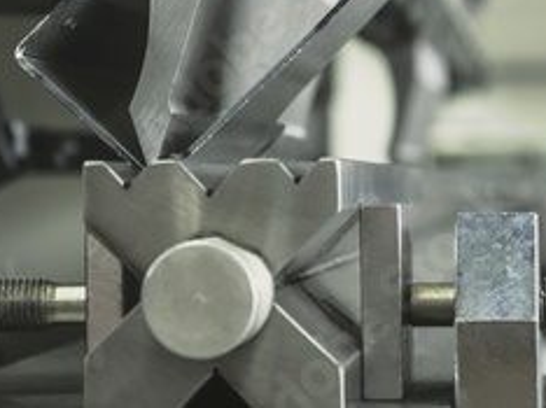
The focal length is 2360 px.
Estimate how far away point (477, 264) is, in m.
0.505
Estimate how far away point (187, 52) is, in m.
0.559
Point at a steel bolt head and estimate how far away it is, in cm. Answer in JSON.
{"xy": [206, 297], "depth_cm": 48.9}
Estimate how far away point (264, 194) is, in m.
0.497
